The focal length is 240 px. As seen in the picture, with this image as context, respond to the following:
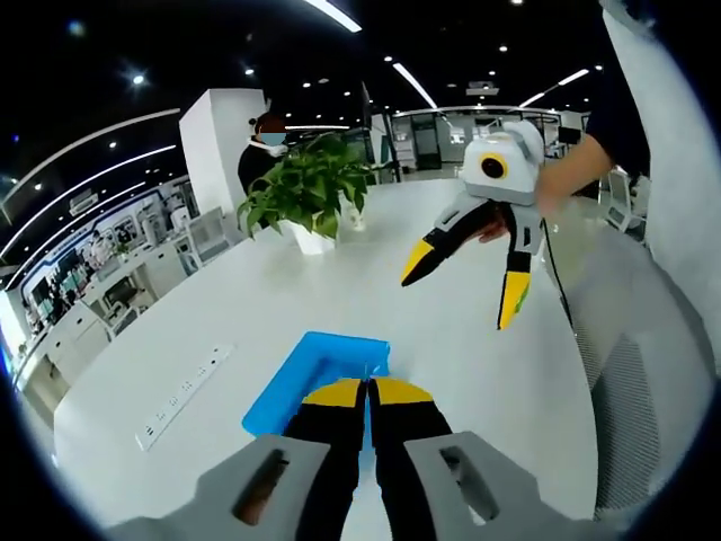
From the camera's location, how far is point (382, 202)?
1.17 m

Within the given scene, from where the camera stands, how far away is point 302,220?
567mm

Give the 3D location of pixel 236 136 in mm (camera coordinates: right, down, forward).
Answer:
(-1696, -1774, 2428)

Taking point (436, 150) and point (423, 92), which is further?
point (436, 150)

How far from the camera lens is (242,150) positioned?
101.41 inches

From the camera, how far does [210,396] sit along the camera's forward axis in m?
0.28

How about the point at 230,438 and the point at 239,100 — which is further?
the point at 239,100

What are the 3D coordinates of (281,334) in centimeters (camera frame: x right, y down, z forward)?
(-15.2, 11.3, 40.2)

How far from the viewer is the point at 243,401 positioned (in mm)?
272

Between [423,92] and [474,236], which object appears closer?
[474,236]

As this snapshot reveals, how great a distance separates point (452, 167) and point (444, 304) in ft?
19.21

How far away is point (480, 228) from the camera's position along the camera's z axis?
0.797 feet

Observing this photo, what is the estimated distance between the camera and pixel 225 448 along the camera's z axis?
0.20 meters

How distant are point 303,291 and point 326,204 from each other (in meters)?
0.22

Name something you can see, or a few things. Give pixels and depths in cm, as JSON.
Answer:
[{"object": "container", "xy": [321, 365], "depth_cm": 31.7}]

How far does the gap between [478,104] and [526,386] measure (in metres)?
6.59

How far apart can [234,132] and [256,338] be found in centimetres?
318.6

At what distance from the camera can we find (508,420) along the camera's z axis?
18.6 cm
